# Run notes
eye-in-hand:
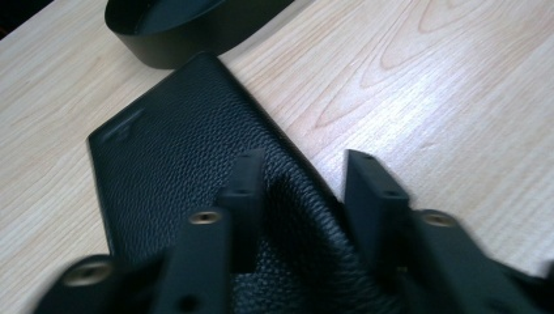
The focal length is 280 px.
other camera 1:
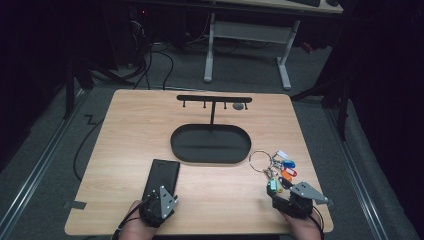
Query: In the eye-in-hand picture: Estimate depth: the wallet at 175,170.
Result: 131 millimetres
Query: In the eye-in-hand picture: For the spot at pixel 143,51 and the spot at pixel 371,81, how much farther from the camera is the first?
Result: 59 millimetres
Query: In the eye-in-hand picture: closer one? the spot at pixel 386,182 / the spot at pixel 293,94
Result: The spot at pixel 386,182
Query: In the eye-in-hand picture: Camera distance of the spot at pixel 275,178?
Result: 102 millimetres
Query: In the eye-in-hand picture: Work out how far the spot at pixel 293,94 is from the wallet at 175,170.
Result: 73 millimetres
